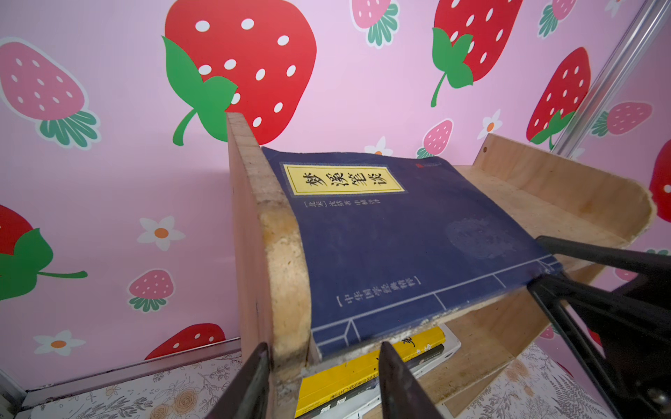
(1) I'm trying to figure out which is closer to the gripper's fingertips, the yellow book at (334, 381) or the yellow label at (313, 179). Which is it?
Solution: yellow label
(2) Determine if the yellow label sits right or left of the blue book at (416, 249) in the picture.
Solution: left
(3) The blue book at (416, 249) stays put while the yellow book at (334, 381) is moved to it. Is that move closer to the camera or farther from the camera?
Solution: closer
